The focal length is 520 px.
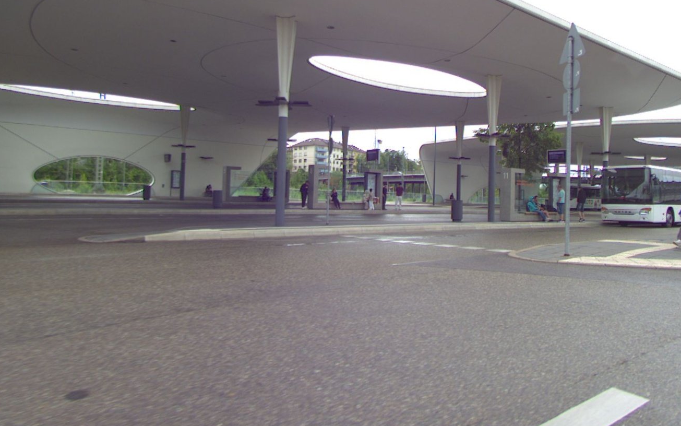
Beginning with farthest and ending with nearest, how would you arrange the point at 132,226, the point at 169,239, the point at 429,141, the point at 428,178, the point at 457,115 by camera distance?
the point at 428,178 > the point at 429,141 > the point at 457,115 > the point at 132,226 > the point at 169,239

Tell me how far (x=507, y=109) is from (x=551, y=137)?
9.45 m

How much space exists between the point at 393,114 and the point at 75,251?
95.8ft

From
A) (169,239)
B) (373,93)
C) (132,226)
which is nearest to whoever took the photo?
(169,239)

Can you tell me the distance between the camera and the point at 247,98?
3241cm

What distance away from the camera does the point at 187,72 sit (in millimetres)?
25466

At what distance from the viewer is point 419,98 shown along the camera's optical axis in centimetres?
3291

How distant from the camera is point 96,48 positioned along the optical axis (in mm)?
21310

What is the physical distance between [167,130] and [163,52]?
24.9 metres

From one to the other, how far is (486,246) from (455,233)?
192 inches

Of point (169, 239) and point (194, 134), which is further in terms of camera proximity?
point (194, 134)

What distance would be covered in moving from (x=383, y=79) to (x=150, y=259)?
23.9 m

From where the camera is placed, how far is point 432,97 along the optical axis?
1288 inches

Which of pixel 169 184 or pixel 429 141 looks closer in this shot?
pixel 169 184

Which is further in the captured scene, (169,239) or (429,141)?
(429,141)

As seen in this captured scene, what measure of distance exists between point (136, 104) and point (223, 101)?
37.1ft

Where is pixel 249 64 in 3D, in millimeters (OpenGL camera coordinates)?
(-4181, 6592, -23464)

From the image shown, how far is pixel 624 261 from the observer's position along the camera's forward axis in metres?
9.33

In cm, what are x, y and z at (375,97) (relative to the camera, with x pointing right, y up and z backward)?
(224, 701, -3205)

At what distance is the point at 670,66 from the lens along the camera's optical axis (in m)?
24.5

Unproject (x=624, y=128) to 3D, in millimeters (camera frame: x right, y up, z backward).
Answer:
(24029, 6886, -43271)

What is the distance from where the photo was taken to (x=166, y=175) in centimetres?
4608

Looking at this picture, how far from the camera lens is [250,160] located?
51.0 m
